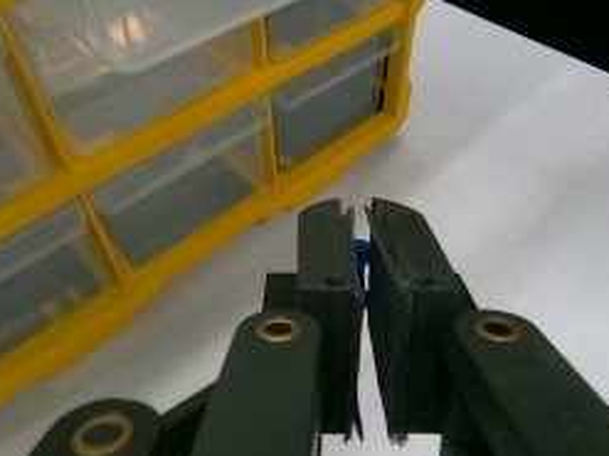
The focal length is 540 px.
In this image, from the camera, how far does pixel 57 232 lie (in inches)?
10.25

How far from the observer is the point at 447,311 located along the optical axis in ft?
0.262

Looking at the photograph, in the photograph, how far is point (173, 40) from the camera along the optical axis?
0.475 feet

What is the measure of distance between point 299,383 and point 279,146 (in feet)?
1.020

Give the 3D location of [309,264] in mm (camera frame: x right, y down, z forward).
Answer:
(1, 6, 86)

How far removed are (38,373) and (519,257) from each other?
1.015 feet

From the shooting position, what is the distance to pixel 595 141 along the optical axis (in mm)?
438

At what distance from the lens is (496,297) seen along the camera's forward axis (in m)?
0.346

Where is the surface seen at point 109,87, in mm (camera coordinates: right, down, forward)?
(-91, -66, 248)

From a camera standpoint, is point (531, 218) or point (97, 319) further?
point (531, 218)

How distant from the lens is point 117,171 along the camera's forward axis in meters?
0.268

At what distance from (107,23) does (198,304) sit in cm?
23.7

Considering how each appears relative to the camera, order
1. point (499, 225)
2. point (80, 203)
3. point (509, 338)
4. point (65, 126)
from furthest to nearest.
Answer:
1. point (499, 225)
2. point (80, 203)
3. point (65, 126)
4. point (509, 338)

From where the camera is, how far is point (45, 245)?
25.6 centimetres

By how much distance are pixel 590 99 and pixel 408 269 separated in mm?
472

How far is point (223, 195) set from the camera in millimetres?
352

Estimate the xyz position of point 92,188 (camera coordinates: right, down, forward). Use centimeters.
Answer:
(-10.5, -2.0, 26.3)

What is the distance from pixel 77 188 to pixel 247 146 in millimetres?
116

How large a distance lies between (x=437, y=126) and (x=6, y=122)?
0.336 metres

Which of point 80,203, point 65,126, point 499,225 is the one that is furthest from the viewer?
point 499,225

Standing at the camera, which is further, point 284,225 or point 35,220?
point 284,225

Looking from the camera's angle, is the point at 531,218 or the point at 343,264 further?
the point at 531,218

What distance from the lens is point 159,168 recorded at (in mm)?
285
